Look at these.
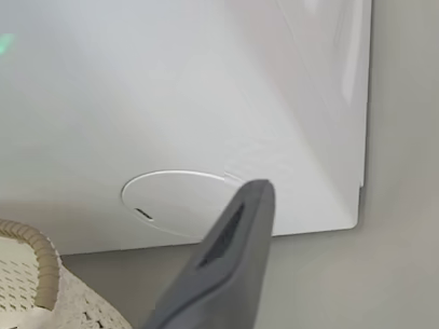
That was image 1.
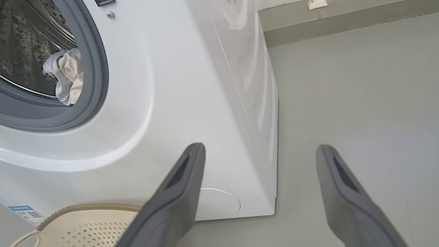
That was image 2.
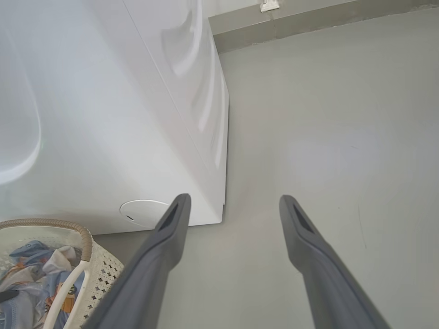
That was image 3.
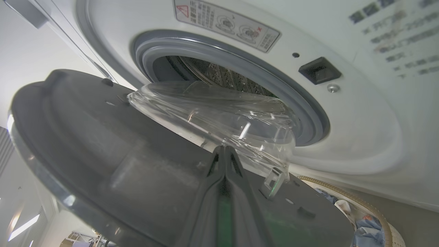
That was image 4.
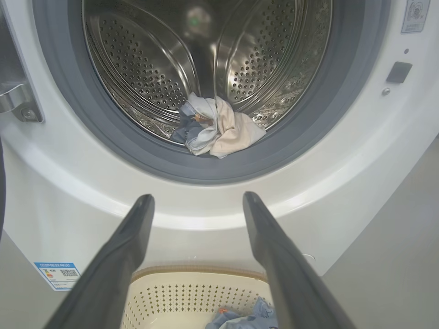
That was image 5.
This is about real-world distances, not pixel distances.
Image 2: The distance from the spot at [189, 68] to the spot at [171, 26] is 2.0 inches.
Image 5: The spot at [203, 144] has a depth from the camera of 12.4 inches.
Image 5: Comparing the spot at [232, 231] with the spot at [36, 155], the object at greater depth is the spot at [232, 231].
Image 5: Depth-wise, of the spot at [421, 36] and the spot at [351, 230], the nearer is the spot at [421, 36].
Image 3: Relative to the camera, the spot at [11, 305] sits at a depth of 12.9 inches.
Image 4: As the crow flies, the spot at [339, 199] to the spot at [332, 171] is 5.7 inches.
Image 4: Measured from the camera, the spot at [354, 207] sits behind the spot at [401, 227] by 4.3 inches.
